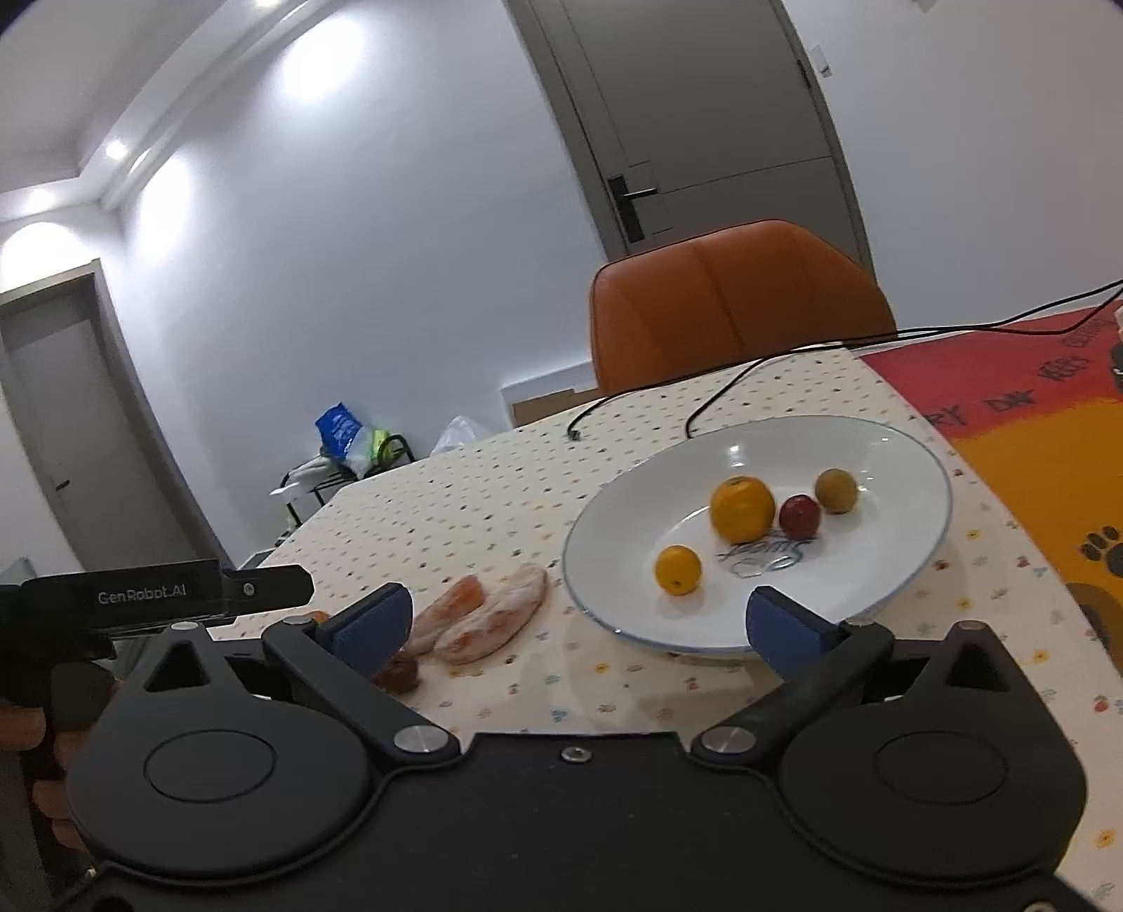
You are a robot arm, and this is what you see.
In this photo, the way the smaller yellowish fruit at column 676, row 565 must go, left or right, to reach the white plate at column 867, row 552 is right.
Relative to the smaller yellowish fruit at column 676, row 565, the brownish fruit at column 836, row 489 is, in the camera's directions, 9.5 centimeters to the right, 3.6 centimeters up and 1.1 centimeters forward.
